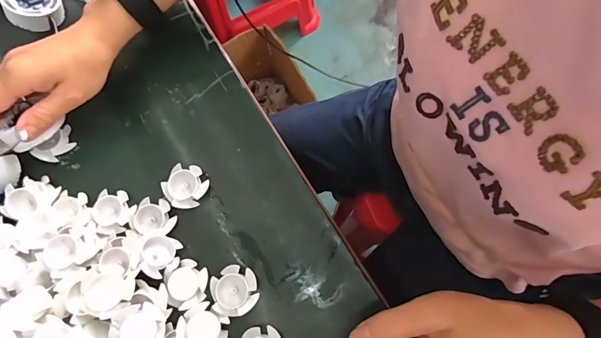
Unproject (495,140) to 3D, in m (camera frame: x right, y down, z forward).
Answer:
(0.129, -0.019, 0.241)

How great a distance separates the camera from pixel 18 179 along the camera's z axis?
349mm

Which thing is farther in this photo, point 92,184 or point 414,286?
point 414,286

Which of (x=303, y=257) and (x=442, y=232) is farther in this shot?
(x=442, y=232)

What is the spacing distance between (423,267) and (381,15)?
972 millimetres

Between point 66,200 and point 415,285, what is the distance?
40.7 centimetres

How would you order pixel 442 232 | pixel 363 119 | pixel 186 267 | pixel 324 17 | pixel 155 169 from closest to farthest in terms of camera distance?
1. pixel 186 267
2. pixel 155 169
3. pixel 442 232
4. pixel 363 119
5. pixel 324 17

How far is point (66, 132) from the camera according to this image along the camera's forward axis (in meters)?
0.362

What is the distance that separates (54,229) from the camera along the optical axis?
32.2 centimetres

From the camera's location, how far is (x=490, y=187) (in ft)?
0.867

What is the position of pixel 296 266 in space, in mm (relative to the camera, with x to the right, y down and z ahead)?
(-3, 87, 327)

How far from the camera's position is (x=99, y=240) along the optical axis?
334 mm

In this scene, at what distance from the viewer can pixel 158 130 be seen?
36.6 centimetres

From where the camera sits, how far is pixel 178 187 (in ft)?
1.133

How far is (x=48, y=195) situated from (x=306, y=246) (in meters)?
0.249

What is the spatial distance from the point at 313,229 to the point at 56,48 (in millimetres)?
271

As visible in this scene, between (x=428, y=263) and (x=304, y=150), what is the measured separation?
0.240m

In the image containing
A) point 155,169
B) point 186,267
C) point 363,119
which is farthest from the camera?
point 363,119

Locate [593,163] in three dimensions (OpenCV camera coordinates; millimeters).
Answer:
(153, -3, 192)

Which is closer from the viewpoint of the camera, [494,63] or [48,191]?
[494,63]

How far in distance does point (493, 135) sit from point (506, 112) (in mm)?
18

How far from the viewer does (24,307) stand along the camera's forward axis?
0.283 meters

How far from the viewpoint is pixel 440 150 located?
31.1 centimetres
